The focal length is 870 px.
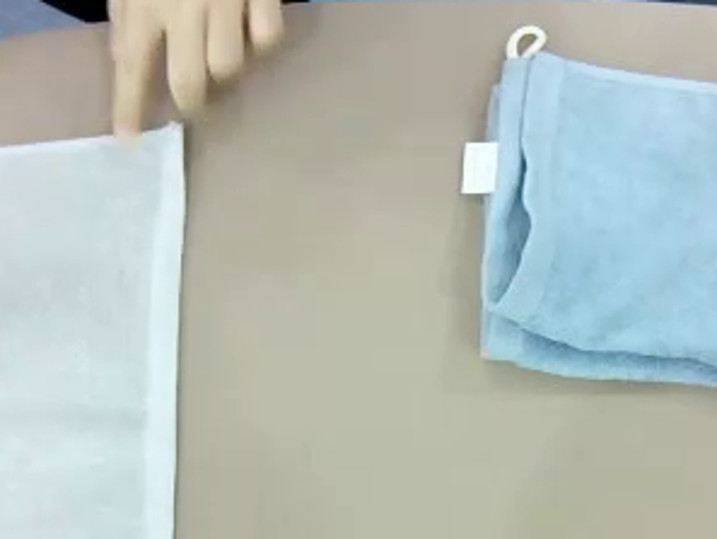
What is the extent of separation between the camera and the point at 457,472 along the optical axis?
45.8 centimetres

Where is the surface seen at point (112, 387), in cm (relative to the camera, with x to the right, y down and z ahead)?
(-14.4, 6.6, 49.4)

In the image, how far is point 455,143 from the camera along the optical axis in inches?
19.94

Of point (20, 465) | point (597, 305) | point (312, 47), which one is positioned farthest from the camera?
point (312, 47)

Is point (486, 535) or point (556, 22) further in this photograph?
point (556, 22)

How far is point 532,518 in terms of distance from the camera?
447 mm

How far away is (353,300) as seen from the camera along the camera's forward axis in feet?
1.60

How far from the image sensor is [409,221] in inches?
19.57

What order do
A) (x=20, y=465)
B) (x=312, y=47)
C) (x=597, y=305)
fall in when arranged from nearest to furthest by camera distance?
(x=597, y=305) < (x=20, y=465) < (x=312, y=47)

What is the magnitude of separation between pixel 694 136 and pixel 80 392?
38.3cm

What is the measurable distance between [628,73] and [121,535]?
395 millimetres

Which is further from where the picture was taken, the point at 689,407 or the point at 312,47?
the point at 312,47

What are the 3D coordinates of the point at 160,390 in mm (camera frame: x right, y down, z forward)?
(-114, 67, 490)

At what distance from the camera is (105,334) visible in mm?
503

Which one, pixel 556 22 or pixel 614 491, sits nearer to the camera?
pixel 614 491

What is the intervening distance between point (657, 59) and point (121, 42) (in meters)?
0.32

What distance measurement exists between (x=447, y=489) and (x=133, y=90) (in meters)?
0.29

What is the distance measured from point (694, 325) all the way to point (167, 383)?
0.29 metres

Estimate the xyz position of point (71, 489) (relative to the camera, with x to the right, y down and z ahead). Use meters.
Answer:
(-0.169, 0.123, 0.482)

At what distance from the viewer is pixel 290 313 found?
1.613ft

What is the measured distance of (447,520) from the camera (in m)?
0.45

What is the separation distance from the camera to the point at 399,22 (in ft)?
1.75

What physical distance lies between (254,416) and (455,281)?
13.4 centimetres
